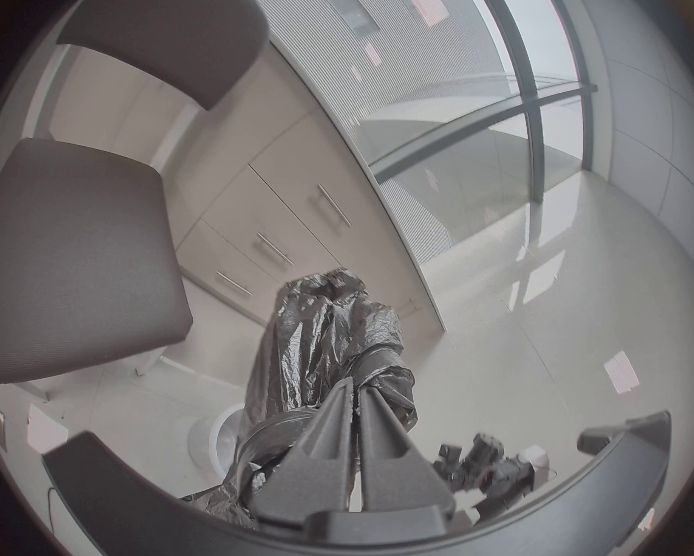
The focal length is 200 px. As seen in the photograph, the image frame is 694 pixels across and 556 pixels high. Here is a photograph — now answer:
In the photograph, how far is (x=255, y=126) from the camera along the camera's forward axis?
0.360 m

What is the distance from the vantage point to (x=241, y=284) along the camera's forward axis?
0.682 m

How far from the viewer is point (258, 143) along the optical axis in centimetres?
38.9

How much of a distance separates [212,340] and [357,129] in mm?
1101

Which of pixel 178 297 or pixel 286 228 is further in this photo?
pixel 286 228

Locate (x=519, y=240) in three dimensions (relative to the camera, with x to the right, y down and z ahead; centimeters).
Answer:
(125.2, -27.7, 111.4)

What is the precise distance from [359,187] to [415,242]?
92.6 cm

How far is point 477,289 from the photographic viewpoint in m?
1.129

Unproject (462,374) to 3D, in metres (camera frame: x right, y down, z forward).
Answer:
(0.640, 0.533, 0.910)

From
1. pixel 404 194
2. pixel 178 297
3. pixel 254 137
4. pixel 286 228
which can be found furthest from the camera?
pixel 404 194

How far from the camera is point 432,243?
1346mm

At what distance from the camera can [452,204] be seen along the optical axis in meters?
1.135

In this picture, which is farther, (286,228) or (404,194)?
(404,194)

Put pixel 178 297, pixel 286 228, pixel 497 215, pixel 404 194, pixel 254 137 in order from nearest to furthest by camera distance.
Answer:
pixel 178 297, pixel 254 137, pixel 286 228, pixel 404 194, pixel 497 215

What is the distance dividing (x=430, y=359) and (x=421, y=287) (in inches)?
21.36

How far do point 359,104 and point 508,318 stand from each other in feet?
4.471

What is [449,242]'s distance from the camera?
4.485ft

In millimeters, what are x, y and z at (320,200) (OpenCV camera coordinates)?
(-74, -213, 515)

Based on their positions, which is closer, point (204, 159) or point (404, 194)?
point (204, 159)

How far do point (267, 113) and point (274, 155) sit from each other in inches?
3.98

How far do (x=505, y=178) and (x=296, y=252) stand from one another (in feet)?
4.715

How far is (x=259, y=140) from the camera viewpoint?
1.264 ft

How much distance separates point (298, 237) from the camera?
585 millimetres
